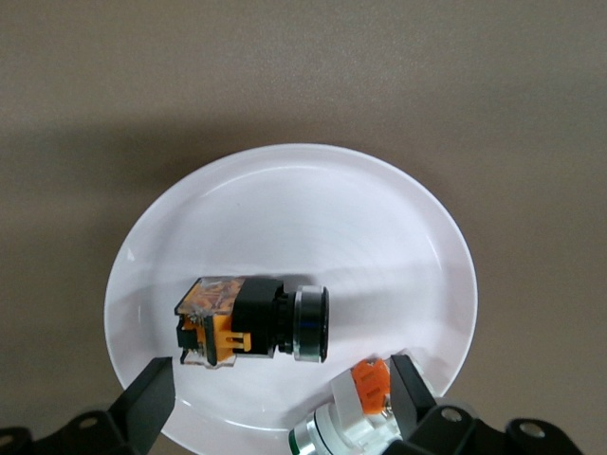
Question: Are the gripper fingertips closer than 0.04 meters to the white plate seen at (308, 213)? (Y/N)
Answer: N

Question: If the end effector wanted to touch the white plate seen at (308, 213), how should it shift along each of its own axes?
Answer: right by 0.013 meters, then up by 0.065 meters, then forward by 0.023 meters

